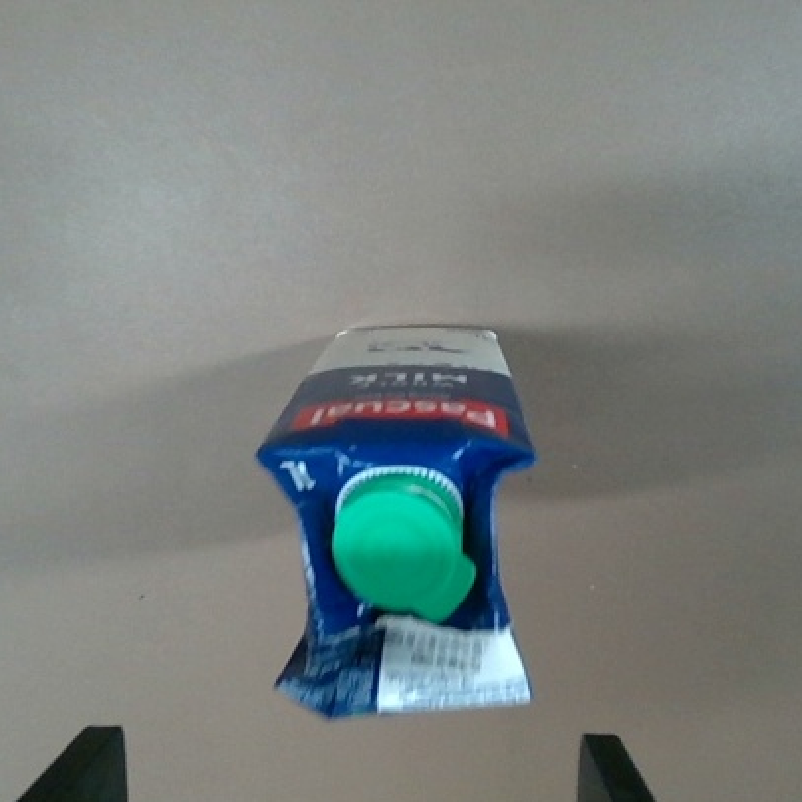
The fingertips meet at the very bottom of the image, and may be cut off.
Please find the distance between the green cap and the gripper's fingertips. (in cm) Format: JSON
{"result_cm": 4.8}
